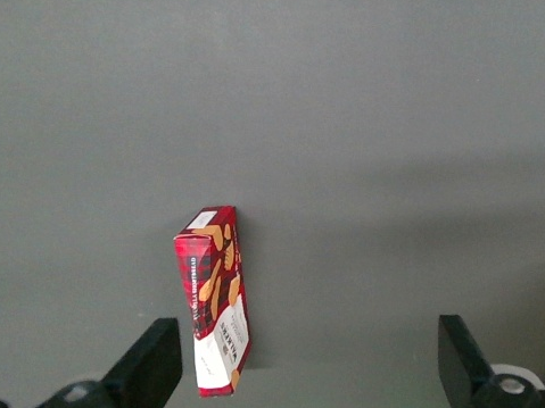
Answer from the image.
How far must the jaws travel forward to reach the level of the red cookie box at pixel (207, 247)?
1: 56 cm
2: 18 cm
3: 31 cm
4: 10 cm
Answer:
3: 31 cm
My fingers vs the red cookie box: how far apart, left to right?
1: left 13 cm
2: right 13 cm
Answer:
1: left 13 cm
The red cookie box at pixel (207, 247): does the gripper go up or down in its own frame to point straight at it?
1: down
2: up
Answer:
1: down
